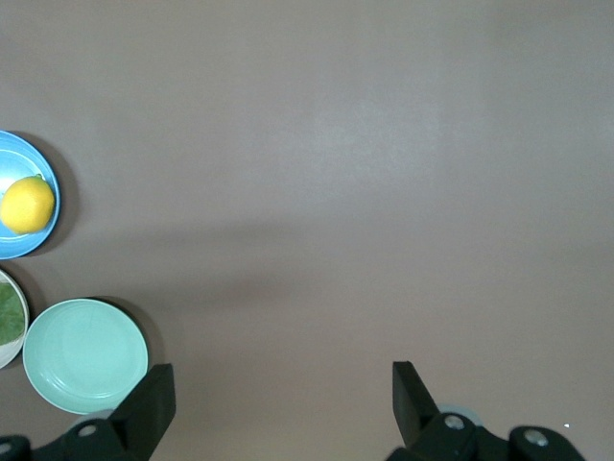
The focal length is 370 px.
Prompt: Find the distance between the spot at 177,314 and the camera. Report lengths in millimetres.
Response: About 618 mm from the camera.

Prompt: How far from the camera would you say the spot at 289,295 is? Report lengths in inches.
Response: The camera is 24.3 in from the spot at 289,295.

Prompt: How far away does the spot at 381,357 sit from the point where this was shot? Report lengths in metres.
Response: I'd estimate 0.636 m.

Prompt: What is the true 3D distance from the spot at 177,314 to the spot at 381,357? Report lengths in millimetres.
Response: approx 352 mm

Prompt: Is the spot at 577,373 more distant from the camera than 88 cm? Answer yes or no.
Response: No.

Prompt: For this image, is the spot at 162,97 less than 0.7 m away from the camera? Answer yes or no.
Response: Yes.

